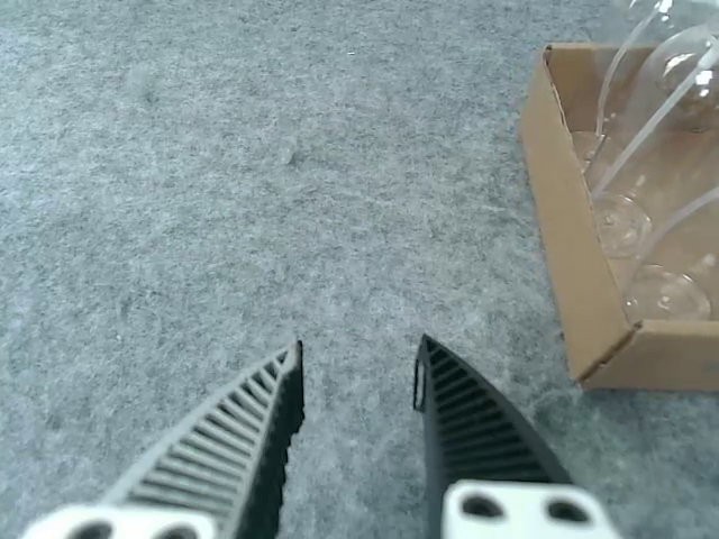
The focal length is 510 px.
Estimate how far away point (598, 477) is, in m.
0.188
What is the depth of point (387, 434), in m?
0.198
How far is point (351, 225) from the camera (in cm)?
25.3
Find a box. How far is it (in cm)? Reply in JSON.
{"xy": [566, 247], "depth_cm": 21.2}
